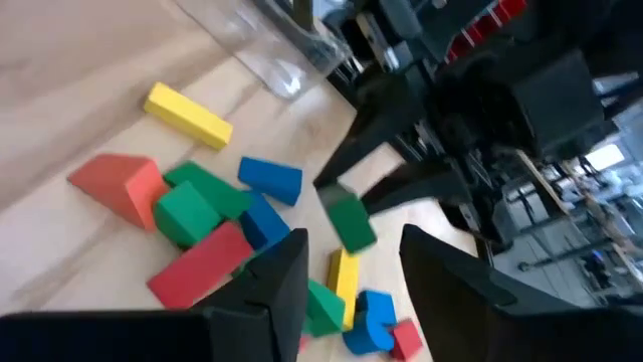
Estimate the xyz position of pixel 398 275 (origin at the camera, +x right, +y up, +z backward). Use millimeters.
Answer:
(91, -114, -404)

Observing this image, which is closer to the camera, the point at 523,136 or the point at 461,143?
the point at 523,136

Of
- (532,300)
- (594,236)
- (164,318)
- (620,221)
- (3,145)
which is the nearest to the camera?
(164,318)

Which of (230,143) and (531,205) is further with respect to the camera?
(531,205)

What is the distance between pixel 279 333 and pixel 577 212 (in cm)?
379.2

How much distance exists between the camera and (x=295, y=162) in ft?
1.22

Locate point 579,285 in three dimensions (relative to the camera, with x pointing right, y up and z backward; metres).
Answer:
(3.254, -1.311, -4.138)

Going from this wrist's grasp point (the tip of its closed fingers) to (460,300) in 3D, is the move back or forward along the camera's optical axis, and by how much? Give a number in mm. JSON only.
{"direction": "back", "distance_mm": 39}

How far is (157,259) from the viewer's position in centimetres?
21.5

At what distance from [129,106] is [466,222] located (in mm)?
274

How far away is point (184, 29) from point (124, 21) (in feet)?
0.21

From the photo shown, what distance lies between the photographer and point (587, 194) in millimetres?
2978

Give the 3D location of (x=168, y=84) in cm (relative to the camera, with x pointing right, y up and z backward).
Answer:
(-14.2, 8.9, -29.6)

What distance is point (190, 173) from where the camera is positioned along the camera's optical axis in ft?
0.83

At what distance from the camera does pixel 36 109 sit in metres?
0.21

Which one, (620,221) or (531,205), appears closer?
(620,221)

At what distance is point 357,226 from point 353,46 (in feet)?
0.48

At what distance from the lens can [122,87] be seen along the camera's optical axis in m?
0.26

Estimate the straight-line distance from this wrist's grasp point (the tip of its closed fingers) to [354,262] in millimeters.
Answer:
226

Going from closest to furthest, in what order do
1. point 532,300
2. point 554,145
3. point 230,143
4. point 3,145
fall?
point 532,300 → point 554,145 → point 3,145 → point 230,143

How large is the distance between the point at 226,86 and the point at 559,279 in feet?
15.14

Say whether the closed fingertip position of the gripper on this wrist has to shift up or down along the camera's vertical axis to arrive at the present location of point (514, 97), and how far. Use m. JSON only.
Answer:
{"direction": "up", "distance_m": 0.060}

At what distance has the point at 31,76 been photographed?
0.709ft

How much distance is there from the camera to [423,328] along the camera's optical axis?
0.09m

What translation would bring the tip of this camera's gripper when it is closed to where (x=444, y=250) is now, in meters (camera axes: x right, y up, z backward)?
(0.022, 0.000, 0.022)

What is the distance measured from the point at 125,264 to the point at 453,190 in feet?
0.68

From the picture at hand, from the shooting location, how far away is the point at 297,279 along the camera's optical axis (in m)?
0.09
